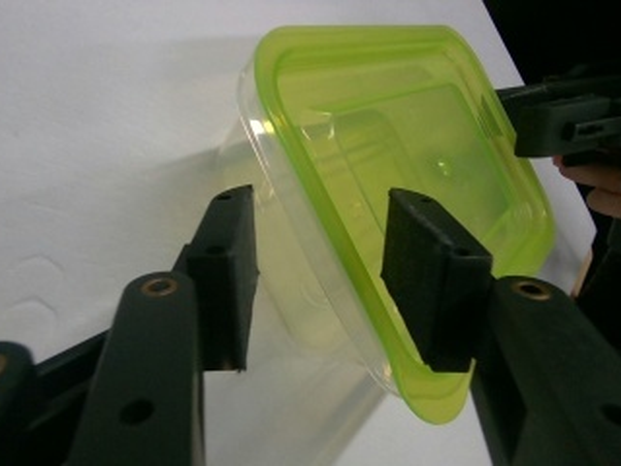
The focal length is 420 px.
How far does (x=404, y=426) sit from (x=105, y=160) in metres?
0.148

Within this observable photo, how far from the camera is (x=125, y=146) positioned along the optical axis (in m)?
0.127

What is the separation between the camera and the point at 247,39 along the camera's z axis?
0.181 metres

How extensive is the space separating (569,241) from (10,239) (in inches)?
15.77

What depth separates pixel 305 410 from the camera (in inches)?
5.57

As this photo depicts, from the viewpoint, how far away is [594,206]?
26.9cm

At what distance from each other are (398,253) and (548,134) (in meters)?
0.138

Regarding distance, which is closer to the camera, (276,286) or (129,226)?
(129,226)

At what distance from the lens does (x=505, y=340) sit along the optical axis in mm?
69

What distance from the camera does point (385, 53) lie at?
16.2 cm

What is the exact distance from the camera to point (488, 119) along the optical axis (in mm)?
202

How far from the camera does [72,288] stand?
105 mm

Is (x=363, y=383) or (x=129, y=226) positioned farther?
(x=363, y=383)

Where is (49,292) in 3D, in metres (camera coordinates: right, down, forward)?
(-0.065, 0.015, 0.101)

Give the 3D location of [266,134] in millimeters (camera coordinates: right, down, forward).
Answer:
(-11, -24, 104)

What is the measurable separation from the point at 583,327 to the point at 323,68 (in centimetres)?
11.1

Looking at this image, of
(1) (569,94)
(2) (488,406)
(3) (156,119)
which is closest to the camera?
(2) (488,406)

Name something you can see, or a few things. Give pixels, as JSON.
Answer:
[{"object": "lid", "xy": [406, 146]}]
